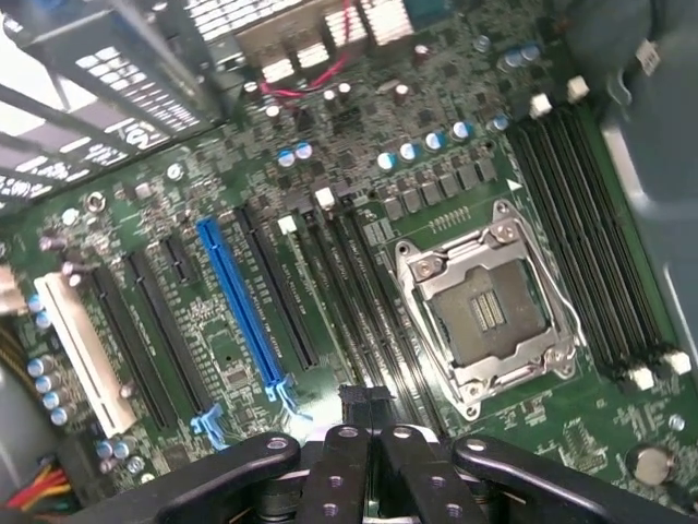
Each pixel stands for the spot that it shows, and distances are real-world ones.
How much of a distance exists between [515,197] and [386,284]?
0.08 metres

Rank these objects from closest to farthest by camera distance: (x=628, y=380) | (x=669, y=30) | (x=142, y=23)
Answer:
(x=142, y=23), (x=669, y=30), (x=628, y=380)

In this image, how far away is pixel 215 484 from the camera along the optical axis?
0.08 metres

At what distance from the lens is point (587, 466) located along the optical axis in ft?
0.77

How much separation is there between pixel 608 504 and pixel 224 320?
0.610 ft

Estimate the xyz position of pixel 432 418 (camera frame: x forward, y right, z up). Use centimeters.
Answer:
(22.8, 4.5, -8.1)

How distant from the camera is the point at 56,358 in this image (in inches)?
8.75

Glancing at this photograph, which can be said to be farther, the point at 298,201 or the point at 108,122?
the point at 298,201

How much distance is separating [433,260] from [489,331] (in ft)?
0.16

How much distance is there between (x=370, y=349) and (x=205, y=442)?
3.98 inches

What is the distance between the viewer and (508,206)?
223 mm

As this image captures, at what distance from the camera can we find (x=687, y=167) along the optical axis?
0.18 m

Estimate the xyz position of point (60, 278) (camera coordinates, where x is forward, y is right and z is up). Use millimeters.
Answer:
(211, -143, -6)

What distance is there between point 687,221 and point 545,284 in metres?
0.07

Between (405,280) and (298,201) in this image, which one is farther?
(405,280)

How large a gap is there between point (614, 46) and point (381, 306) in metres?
0.16

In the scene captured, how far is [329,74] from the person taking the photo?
0.22 metres

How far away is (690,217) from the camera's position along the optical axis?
0.635 ft

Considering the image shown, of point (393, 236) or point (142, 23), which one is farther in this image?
point (393, 236)

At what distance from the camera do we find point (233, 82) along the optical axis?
211 millimetres

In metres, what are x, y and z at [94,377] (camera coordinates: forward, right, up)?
(0.210, -0.125, -0.054)

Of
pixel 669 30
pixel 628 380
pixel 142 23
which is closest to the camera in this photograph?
pixel 142 23

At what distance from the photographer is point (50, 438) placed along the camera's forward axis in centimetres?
22.0
